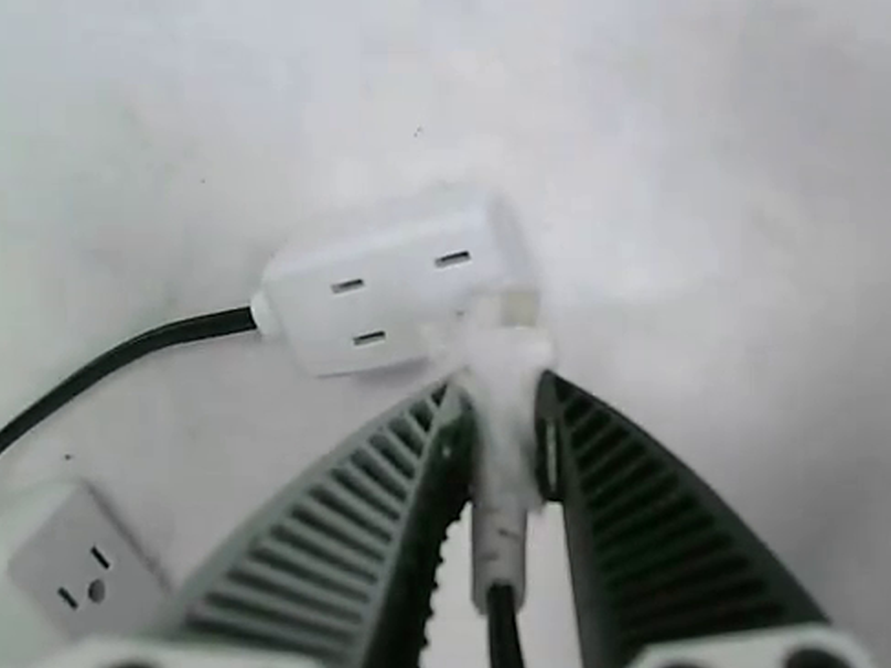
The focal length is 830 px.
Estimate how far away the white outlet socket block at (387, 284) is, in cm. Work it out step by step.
Physical size ≈ 5.8 cm
Opposite edges: (256, 321), (525, 247)
Size in pixels = √((525 − 256)² + (321 − 247)²) = 279 px
Distance from the camera = focal length × physical size / size in pixels = 830 × 5.8 / 279 = 17.3 cm
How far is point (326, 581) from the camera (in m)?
0.090
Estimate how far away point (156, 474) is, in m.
0.197
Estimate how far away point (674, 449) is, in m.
0.193
